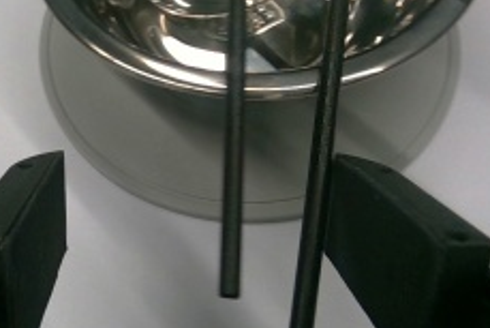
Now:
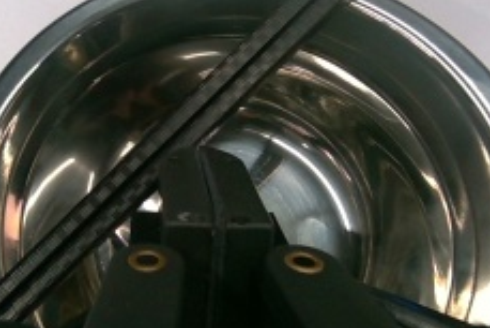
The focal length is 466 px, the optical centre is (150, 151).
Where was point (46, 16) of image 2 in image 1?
out of view
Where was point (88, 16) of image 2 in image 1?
out of view
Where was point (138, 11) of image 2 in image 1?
out of view
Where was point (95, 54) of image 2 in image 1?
out of view
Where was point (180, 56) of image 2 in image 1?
out of view
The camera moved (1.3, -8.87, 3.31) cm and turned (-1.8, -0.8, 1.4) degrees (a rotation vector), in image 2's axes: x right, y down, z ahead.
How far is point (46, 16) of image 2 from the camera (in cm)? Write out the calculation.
Same point in image 1: out of view, so can't triangulate
Estimated depth ≈ 19.9 cm
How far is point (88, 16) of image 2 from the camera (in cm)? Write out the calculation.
Same point in image 1: out of view, so can't triangulate
Estimated depth ≈ 13.3 cm
